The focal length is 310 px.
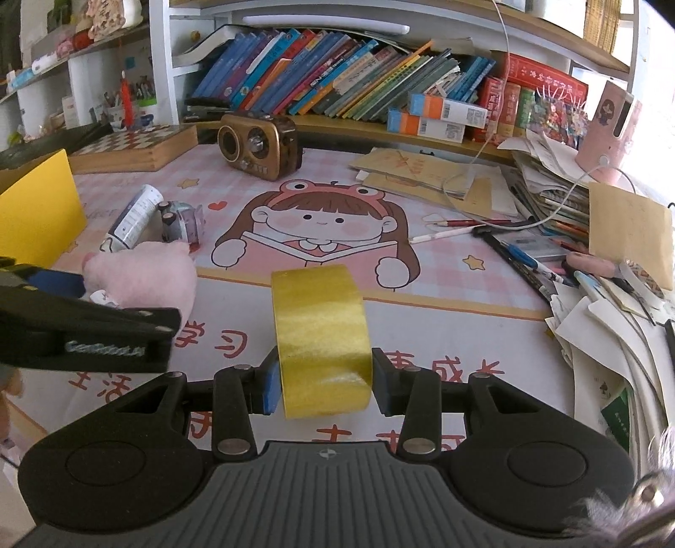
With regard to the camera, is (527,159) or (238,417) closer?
(238,417)

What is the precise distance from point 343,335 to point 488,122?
56.4 cm

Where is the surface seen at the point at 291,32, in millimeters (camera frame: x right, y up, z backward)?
(-65, 486, -474)

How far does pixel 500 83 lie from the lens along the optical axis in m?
0.453

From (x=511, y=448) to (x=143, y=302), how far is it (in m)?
0.192

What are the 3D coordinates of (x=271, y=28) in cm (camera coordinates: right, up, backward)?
(-10.8, 51.1, -48.2)

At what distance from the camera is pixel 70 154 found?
1.621 ft

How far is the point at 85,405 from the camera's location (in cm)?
17.0

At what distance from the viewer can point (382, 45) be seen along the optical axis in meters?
0.477

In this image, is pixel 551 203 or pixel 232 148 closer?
pixel 551 203

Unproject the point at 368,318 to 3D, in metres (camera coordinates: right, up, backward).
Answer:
(0.034, -0.030, -0.248)

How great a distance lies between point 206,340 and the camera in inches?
8.87

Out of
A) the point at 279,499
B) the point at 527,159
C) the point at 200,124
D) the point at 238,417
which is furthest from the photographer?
the point at 200,124

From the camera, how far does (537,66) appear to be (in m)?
0.414

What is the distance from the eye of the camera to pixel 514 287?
0.281m

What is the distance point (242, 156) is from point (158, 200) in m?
0.174

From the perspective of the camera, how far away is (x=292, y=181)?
0.432 meters

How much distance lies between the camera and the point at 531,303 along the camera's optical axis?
0.263 meters

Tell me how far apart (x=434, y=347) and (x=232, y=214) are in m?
0.269

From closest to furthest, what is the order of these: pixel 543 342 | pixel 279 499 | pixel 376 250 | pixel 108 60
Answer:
1. pixel 279 499
2. pixel 543 342
3. pixel 376 250
4. pixel 108 60

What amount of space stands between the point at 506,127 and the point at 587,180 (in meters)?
0.281

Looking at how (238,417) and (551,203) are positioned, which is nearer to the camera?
(238,417)

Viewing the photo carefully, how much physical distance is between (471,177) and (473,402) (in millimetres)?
472
